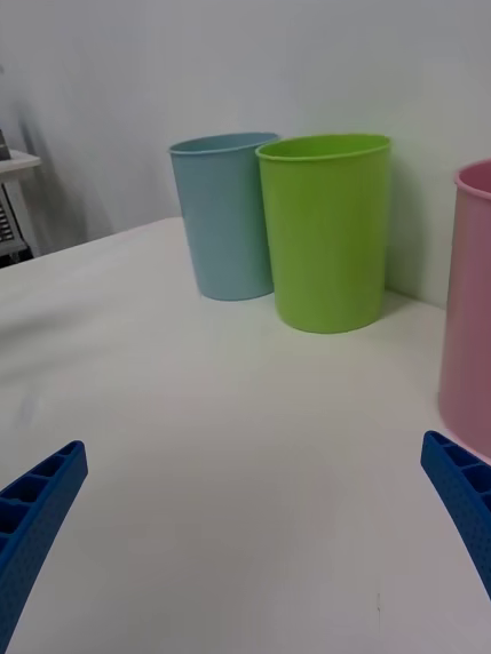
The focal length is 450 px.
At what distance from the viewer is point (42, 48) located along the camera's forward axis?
1.422 m

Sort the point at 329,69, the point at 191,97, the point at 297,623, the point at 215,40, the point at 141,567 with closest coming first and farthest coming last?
the point at 297,623
the point at 141,567
the point at 329,69
the point at 215,40
the point at 191,97

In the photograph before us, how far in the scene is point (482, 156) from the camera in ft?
1.603

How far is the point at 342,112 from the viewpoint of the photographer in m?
0.610

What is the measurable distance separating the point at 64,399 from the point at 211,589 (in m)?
0.297

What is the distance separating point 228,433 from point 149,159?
89.4cm

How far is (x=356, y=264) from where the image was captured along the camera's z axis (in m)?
0.536

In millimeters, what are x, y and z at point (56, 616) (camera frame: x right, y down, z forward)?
(-128, 197, 306)

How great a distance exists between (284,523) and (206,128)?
0.766 metres

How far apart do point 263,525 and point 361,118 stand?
20.28 inches

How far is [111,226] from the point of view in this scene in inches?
61.17

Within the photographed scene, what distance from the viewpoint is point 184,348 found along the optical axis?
58.8cm

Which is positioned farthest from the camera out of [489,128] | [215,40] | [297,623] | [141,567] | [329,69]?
[215,40]

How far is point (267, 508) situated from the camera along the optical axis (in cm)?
36.3

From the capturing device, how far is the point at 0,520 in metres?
0.112

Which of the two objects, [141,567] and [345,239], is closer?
[141,567]

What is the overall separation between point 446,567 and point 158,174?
1042 millimetres

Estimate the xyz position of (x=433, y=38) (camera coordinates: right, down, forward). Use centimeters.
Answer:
(20.5, -31.7, 48.1)

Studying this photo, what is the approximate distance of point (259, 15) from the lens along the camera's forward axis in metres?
0.660

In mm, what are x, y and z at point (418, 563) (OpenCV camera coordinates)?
(120, 164, 309)

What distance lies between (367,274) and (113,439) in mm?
347

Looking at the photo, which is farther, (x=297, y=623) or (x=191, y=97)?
(x=191, y=97)

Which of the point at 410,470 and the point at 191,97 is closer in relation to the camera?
the point at 410,470
